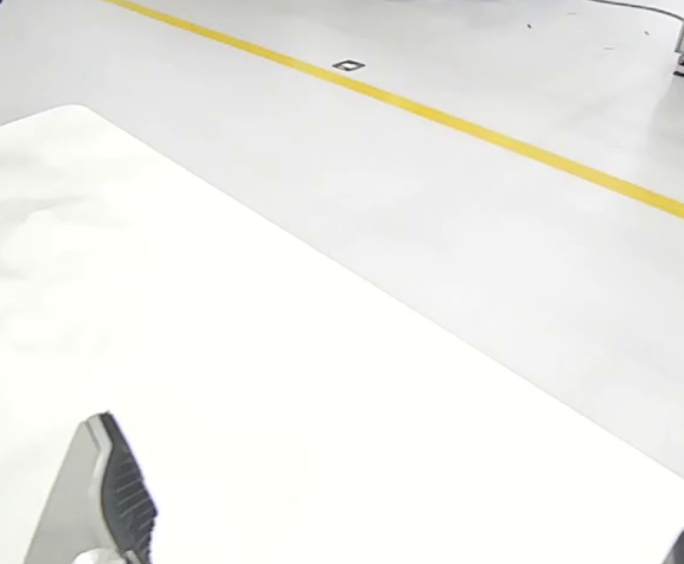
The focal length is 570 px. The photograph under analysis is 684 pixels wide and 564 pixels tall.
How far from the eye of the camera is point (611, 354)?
1.236 m

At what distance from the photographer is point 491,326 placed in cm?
133.7

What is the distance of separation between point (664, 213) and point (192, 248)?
1.634 metres

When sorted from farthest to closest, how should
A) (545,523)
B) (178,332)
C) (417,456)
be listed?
1. (178,332)
2. (417,456)
3. (545,523)

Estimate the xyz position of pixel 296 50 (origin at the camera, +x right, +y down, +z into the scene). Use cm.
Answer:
(-17.5, -99.3, 264.7)

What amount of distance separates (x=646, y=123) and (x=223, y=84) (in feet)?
5.503

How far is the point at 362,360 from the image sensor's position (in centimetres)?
43.0

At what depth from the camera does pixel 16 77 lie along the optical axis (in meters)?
2.399

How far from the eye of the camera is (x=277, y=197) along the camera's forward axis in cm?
178.8

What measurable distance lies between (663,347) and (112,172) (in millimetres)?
1188

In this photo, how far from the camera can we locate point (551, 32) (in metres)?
2.963

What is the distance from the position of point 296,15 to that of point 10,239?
2755mm

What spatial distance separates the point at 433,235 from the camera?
163.1 centimetres

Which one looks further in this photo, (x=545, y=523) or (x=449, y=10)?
(x=449, y=10)

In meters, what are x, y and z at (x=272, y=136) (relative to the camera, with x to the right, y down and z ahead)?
(-0.223, -0.493, 2.078)

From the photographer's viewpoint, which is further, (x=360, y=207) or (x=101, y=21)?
(x=101, y=21)

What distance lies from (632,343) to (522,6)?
8.712ft

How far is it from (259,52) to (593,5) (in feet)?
6.733

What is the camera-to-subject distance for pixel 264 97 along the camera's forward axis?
2326 mm

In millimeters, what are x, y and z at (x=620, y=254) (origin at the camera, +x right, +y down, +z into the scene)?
(796, -97, 1540)

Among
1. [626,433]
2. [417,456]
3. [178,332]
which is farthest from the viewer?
[626,433]

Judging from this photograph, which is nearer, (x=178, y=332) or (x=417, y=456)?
(x=417, y=456)

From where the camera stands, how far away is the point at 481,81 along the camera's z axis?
2474 millimetres
